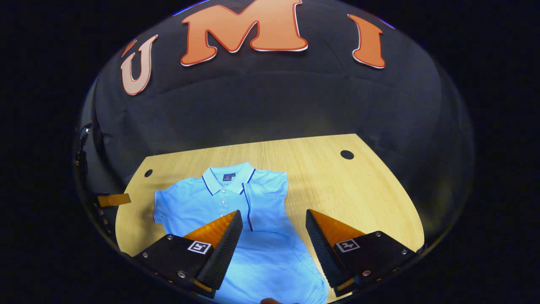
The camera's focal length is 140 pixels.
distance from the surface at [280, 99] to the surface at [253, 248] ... 45.5 centimetres
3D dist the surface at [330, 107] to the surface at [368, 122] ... 23.0 centimetres
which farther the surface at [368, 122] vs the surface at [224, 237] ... the surface at [368, 122]
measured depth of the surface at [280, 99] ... 39.2 centimetres
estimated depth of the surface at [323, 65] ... 29.2 centimetres
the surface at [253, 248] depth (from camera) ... 21.6 centimetres
